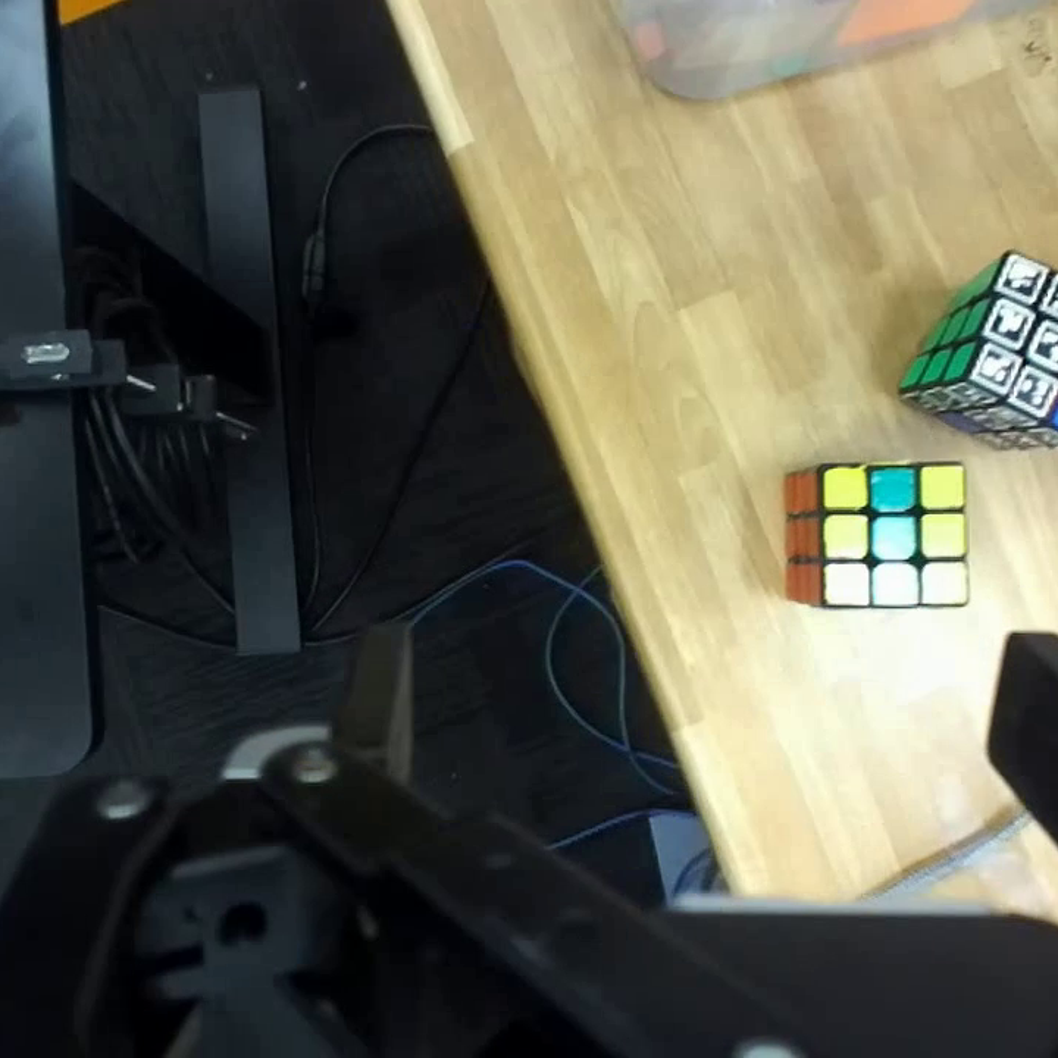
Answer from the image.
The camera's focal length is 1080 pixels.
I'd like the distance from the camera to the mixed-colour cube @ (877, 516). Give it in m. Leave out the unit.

0.407

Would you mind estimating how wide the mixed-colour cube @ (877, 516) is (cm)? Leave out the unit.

6.9

